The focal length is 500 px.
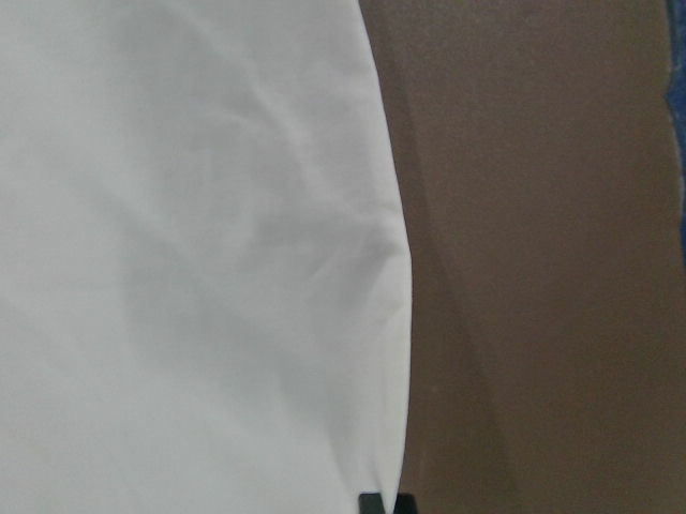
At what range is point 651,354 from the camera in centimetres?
15.7

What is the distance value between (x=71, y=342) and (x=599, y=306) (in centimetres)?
18.7

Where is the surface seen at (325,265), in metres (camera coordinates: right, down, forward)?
(-0.007, 0.003, 0.170)

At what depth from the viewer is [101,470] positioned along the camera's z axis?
184 mm

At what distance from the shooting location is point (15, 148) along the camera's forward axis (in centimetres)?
18.7

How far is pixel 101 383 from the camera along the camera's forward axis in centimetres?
18.4

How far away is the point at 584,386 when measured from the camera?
0.160 metres

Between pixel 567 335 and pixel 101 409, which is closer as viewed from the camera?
pixel 567 335

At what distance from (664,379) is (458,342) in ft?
0.213

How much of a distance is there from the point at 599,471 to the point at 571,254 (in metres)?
0.071

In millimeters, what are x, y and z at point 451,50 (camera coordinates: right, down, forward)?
(36, -68, 164)

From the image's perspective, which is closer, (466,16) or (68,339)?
(466,16)

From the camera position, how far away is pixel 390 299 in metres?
0.166

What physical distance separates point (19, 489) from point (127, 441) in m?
0.050

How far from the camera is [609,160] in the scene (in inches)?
6.21

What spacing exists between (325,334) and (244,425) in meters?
0.044

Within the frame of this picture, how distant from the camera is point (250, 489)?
0.576 ft

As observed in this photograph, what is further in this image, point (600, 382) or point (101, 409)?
point (101, 409)

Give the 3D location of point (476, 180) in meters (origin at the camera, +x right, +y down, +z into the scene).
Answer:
(0.044, -0.025, 0.164)

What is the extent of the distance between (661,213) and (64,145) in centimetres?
20.7

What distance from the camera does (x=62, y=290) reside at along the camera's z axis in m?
0.185
